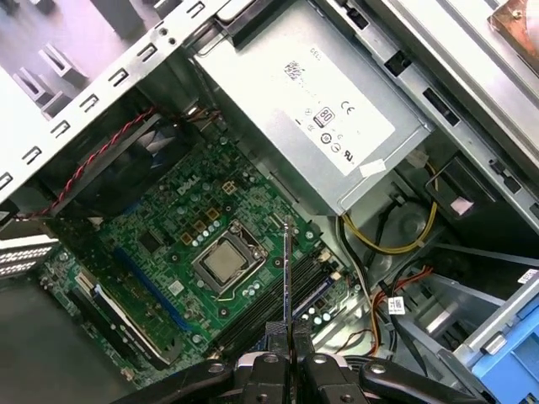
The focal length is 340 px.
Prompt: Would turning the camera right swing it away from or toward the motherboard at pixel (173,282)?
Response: away from

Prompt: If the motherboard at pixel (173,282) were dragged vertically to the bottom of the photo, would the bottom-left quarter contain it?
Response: yes

